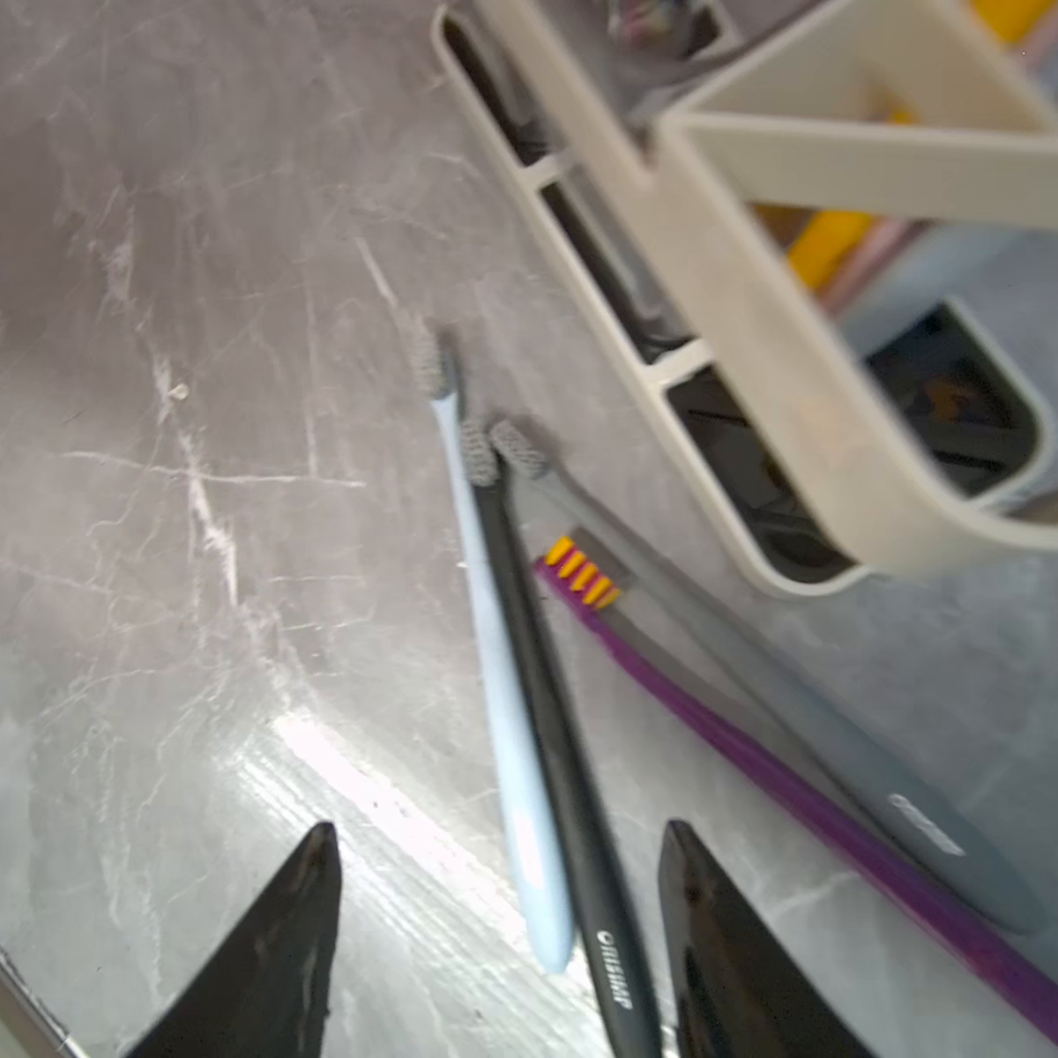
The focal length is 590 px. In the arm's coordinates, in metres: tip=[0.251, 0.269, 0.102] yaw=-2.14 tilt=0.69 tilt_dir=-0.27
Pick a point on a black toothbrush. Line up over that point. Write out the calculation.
Black toothbrush: pixel (552, 732)
Spot straight below the gripper: (571, 756)
Error right in the picture ≈ -0.005 m
Error up in the picture ≈ 0.006 m
Picture right, in the arm's axes = (cos(yaw), sin(yaw)) = (cos(-2.14), sin(-2.14)) = (-0.539, -0.842)
Picture up, in the arm's axes = (-sin(yaw), cos(yaw)) = (0.842, -0.539)
Move = error right × picture right + error up × picture up = -0.005 × (-0.539, -0.842) + 0.006 × (0.842, -0.539) = (0.008, 0.001) m
New position = tip + move = (0.251, 0.269) + (0.008, 0.001) = (0.259, 0.270) m
Distance to move = √(0.008² + 0.001²) = 0.008 m
Already lined up (within 0.02 m)? 0.008 < 0.02, so yes
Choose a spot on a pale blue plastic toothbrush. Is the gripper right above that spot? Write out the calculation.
Pale blue plastic toothbrush: pixel (497, 659)
Spot straight below the gripper: (571, 756)
Error right in the picture ≈ -0.023 m
Error up in the picture ≈ 0.027 m
Picture right, in the arm's axes = (cos(yaw), sin(yaw)) = (cos(-2.14), sin(-2.14)) = (-0.539, -0.842)
Picture up, in the arm's axes = (-sin(yaw), cos(yaw)) = (0.842, -0.539)
Move = error right × picture right + error up × picture up = -0.023 × (-0.539, -0.842) + 0.027 × (0.842, -0.539) = (0.035, 0.005) m
New position = tip + move = (0.251, 0.269) + (0.035, 0.005) = (0.286, 0.274) m
Distance to move = √(0.035² + 0.005²) = 0.035 m
Lined up (within 0.02 m)? 0.035 ≥ 0.02, so no
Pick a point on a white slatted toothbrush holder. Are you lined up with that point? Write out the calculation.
White slatted toothbrush holder: pixel (771, 347)
Spot straight below the gripper: (571, 756)
Error right in the picture ≈ 0.043 m
Error up in the picture ≈ 0.070 m
Picture right, in the arm's axes = (cos(yaw), sin(yaw)) = (cos(-2.14), sin(-2.14)) = (-0.539, -0.842)
Picture up, in the arm's axes = (-sin(yaw), cos(yaw)) = (0.842, -0.539)
Move = error right × picture right + error up × picture up = 0.043 × (-0.539, -0.842) + 0.070 × (0.842, -0.539) = (0.036, -0.074) m
New position = tip + move = (0.251, 0.269) + (0.036, -0.074) = (0.287, 0.195) m
Distance to move = √(0.036² + (-0.074)²) = 0.082 m
Lined up (within 0.02 m)? 0.082 ≥ 0.02, so no
